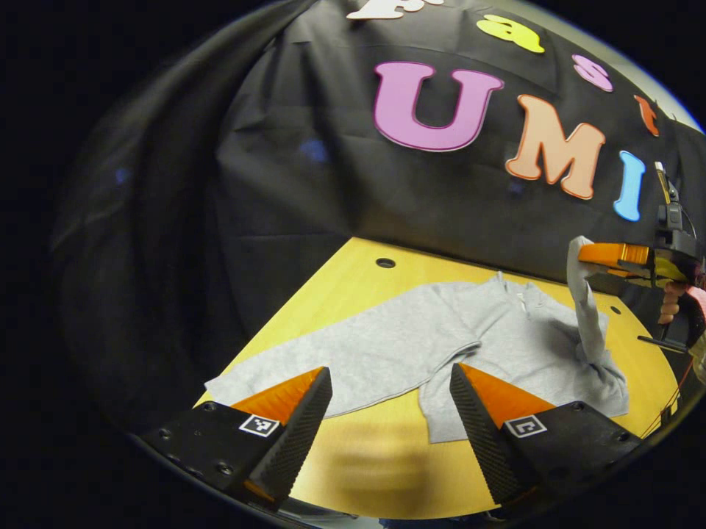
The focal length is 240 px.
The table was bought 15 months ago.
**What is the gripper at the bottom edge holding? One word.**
Nothing

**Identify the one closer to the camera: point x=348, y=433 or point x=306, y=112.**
point x=348, y=433

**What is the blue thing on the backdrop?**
A letter I

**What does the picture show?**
A grey long-sleeved garment lies on a wooden table in front of a black backdrop with colourful letters, with gripper jaws in the foreground and another gripper lifting a sleeve at the right.

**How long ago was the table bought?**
The table was bought 15 months ago.

